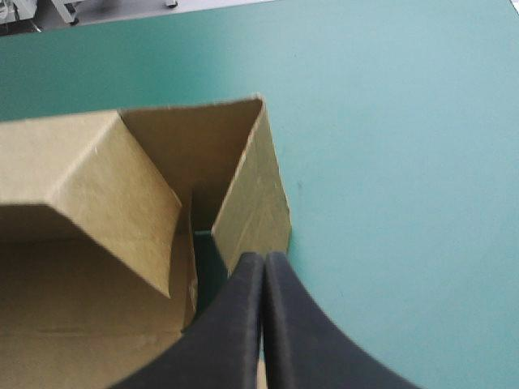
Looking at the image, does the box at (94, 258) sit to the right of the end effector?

No

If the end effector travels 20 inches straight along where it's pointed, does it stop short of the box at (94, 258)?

No

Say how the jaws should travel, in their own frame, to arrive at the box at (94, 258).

Left: 6.7 inches; down: 6.0 inches; forward: 10.0 inches

